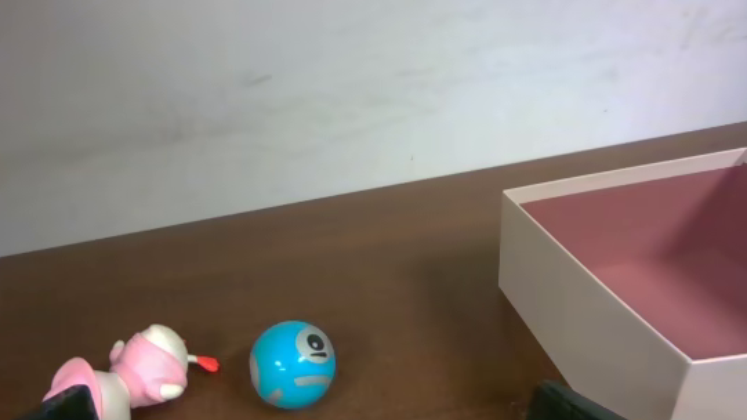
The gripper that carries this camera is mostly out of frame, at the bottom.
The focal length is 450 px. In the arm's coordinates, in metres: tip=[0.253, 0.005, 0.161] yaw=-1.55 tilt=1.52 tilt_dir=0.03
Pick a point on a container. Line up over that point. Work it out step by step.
Container: pixel (593, 330)
Spot straight below the gripper: below the image
Offset right in the image ~ 0.139 m
Offset up in the image ~ 0.128 m
Image right, in the arm's axes = (cos(yaw), sin(yaw)) = (cos(-1.55), sin(-1.55)) = (0.021, -1.000)
Image up, in the arm's axes = (-sin(yaw), cos(yaw)) = (1.000, 0.021)
Move = offset right * image right + offset up * image up = 0.139 * (0.021, -1.000) + 0.128 * (1.000, 0.021) = (0.131, -0.136) m
New position = tip + move = (0.253, 0.005) + (0.131, -0.136) = (0.384, -0.131) m
Length of the move = sqrt(0.131**2 + (-0.136)**2) = 0.189 m
Lined up before moving (within 0.02 m)? 0.189 >= 0.02, so no
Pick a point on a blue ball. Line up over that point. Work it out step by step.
Blue ball: pixel (293, 365)
Spot straight below the gripper: below the image
Offset right in the image ~ -0.035 m
Offset up in the image ~ 0.148 m
Image right, in the arm's axes = (cos(yaw), sin(yaw)) = (cos(-1.55), sin(-1.55)) = (0.021, -1.000)
Image up, in the arm's axes = (-sin(yaw), cos(yaw)) = (1.000, 0.021)
Move = offset right * image right + offset up * image up = -0.035 * (0.021, -1.000) + 0.148 * (1.000, 0.021) = (0.147, 0.038) m
New position = tip + move = (0.253, 0.005) + (0.147, 0.038) = (0.400, 0.043) m
Length of the move = sqrt(0.147**2 + 0.038**2) = 0.152 m
Lined up before moving (within 0.02 m)? 0.152 >= 0.02, so no
